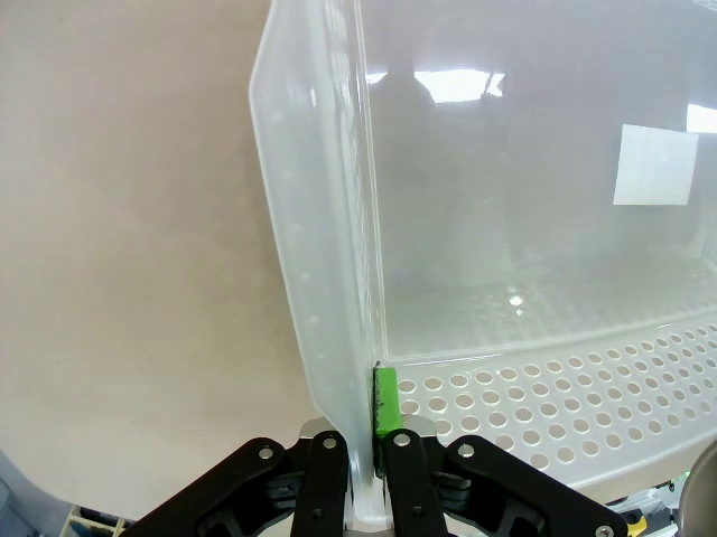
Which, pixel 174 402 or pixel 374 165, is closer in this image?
pixel 374 165

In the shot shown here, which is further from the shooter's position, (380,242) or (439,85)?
(380,242)

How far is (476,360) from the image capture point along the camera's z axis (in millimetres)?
196

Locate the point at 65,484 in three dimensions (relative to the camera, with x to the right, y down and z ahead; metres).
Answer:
(-0.292, 0.211, 0.288)

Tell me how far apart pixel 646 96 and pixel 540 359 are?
5.35 inches

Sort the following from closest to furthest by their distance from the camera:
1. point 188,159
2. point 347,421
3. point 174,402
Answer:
point 347,421 → point 188,159 → point 174,402

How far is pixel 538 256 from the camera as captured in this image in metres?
0.168

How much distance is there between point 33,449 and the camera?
0.261 m

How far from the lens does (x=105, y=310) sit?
18.1 centimetres

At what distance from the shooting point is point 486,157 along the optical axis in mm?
144

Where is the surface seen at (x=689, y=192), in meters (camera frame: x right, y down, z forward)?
(0.163, -0.040, 0.149)

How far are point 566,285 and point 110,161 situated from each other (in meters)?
0.213

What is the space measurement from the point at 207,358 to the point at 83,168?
0.365ft

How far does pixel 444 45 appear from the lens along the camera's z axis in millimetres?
124

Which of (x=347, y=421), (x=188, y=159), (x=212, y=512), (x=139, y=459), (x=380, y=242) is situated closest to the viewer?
(x=212, y=512)

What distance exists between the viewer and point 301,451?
0.097m

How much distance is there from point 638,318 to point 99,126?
281 millimetres

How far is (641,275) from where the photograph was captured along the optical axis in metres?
0.175

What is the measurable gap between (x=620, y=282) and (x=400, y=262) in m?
0.116

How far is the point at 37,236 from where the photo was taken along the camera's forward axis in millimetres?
160

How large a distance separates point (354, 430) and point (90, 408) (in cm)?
22.2

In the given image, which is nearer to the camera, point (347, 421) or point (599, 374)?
point (347, 421)

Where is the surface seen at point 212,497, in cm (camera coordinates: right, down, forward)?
(-3.2, 4.9, 7.6)
